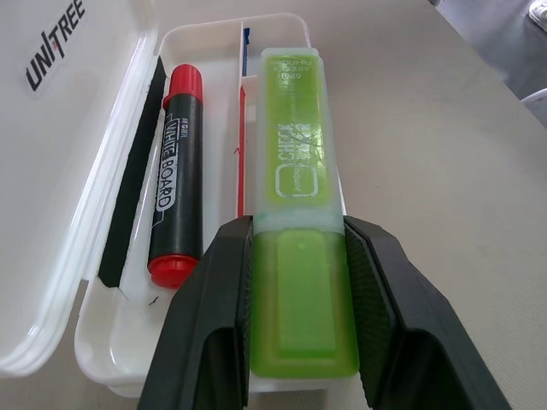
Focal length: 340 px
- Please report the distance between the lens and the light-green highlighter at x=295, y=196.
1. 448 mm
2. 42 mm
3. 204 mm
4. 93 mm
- 4
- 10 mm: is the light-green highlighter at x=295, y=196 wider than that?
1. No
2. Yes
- 2
